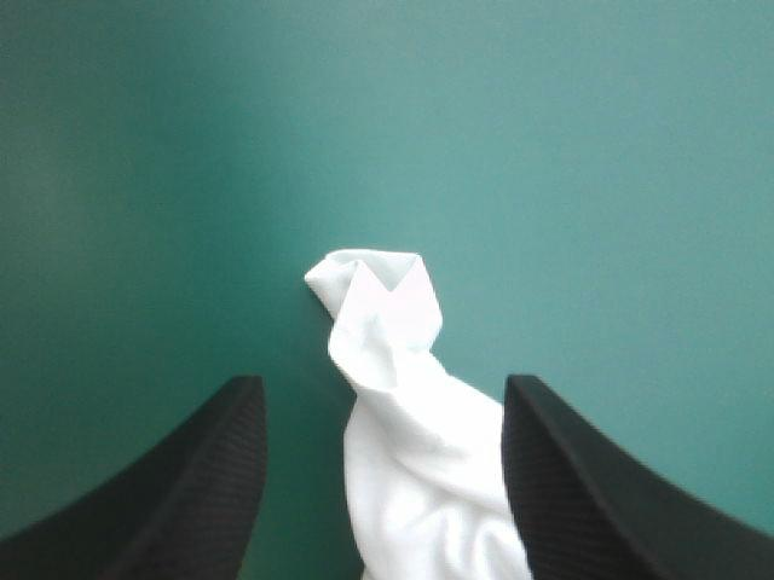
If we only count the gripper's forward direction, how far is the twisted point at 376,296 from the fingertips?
8.4 cm.
